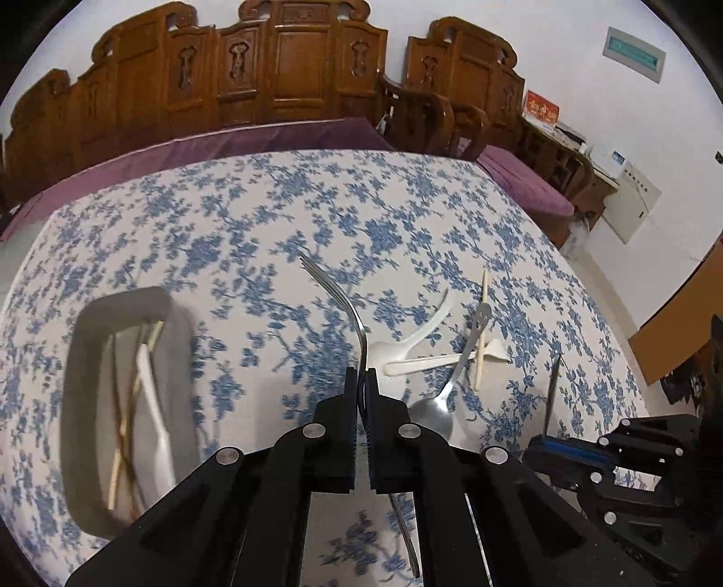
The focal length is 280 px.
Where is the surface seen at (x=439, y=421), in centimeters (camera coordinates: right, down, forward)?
(6.8, 10.0, 22.1)

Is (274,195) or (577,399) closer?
(577,399)

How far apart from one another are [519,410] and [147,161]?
1156 mm

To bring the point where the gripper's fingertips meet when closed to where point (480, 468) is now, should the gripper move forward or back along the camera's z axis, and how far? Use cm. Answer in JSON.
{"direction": "back", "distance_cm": 6.5}

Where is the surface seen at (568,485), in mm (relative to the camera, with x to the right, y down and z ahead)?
(111, 96, 94)

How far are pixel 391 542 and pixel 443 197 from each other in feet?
1.630

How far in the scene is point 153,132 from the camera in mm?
719

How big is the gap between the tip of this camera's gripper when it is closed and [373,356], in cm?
12.1

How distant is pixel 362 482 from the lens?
18.4cm

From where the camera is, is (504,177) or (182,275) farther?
(504,177)

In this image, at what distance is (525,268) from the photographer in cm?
37.5

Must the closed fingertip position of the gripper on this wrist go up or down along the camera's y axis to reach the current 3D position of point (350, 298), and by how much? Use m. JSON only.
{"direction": "up", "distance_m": 0.044}

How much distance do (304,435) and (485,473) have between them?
0.054 m

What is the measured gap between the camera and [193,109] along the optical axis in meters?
0.738

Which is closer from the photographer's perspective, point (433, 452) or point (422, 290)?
point (433, 452)

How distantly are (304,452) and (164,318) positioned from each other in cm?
23.6

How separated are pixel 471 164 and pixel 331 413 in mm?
714

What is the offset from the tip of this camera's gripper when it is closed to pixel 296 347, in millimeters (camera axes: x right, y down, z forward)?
(-58, 2, 114)

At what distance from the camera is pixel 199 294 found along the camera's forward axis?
260 mm

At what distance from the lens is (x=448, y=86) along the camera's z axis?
3.104 feet

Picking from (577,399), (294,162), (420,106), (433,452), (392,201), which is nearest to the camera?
(433,452)

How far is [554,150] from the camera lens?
0.932m

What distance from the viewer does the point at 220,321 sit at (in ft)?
0.809

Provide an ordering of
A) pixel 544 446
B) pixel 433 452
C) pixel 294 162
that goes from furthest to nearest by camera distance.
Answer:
pixel 294 162 → pixel 544 446 → pixel 433 452

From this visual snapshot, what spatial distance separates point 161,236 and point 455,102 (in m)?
0.849

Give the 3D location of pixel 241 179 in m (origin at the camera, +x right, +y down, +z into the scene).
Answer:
(-0.201, -0.216, 0.401)

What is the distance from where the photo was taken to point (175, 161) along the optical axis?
2.120 feet
